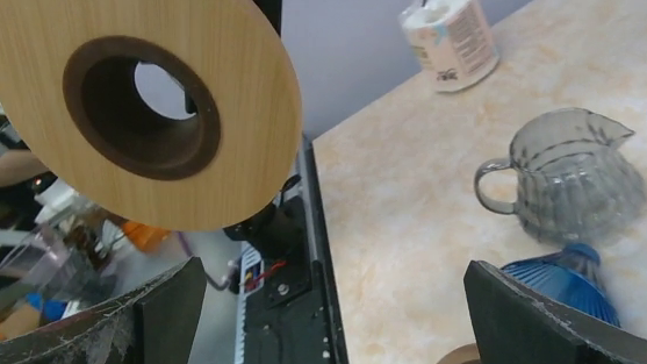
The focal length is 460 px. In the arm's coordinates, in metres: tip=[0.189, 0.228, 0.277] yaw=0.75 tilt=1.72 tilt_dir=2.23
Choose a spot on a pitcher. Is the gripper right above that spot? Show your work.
Pitcher: at (580, 192)
Spot straight below the gripper: below the image
Error right in the image ~ 0.112 m
Error up in the image ~ 0.185 m
Image right, in the arm's axes = (cos(yaw), sin(yaw)) = (cos(0.75), sin(0.75)) = (0.732, 0.682)
Image up, in the arm's axes = (-sin(yaw), cos(yaw)) = (-0.682, 0.732)
Move = error right * image right + error up * image up = 0.112 * (0.732, 0.682) + 0.185 * (-0.682, 0.732) = (-0.044, 0.212) m
New position = tip + move = (0.189, 0.228) + (-0.044, 0.212) = (0.145, 0.440) m
Length of the move = sqrt((-0.044)**2 + 0.212**2) = 0.217 m
Lined up (within 0.02 m)? 0.217 >= 0.02, so no
